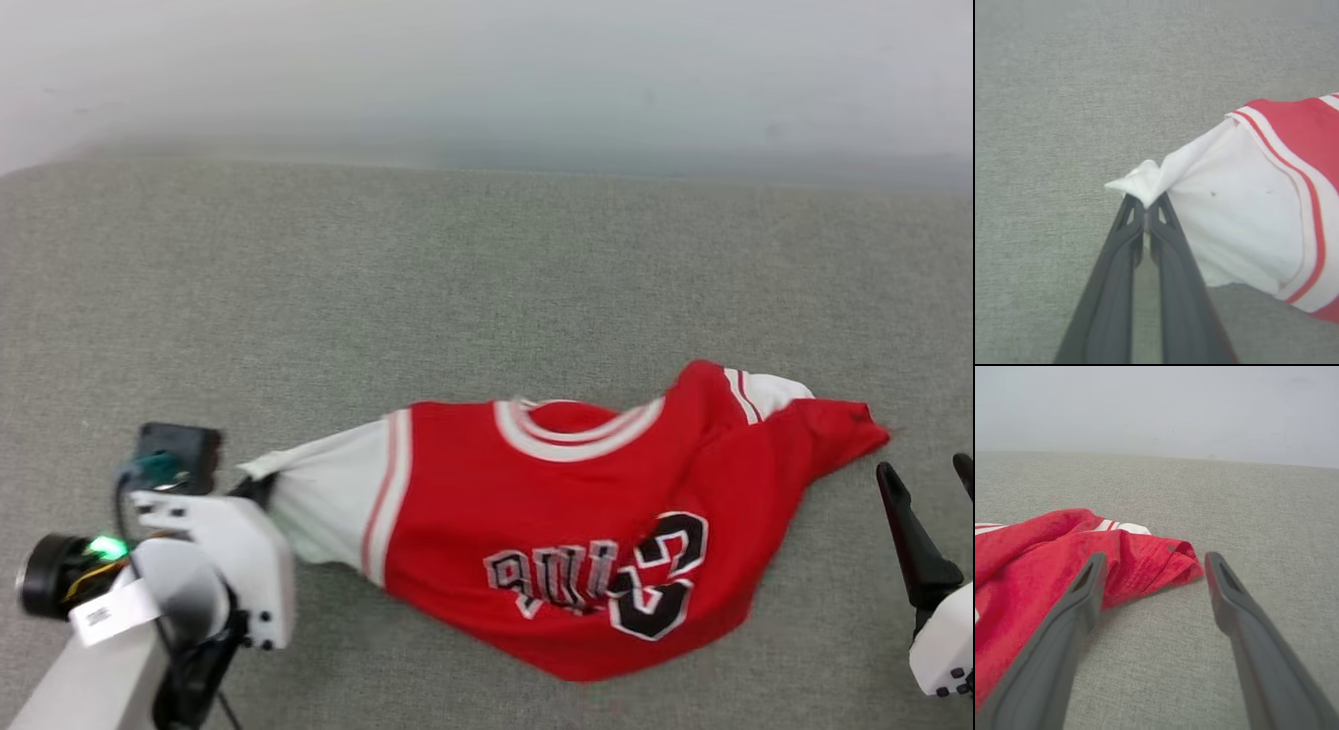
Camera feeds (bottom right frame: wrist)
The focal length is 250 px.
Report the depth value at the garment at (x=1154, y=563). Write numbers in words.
twenty centimetres
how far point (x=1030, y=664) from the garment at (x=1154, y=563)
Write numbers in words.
fourteen centimetres
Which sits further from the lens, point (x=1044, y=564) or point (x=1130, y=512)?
point (x=1130, y=512)
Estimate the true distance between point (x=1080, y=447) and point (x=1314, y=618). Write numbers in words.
sixty-two centimetres
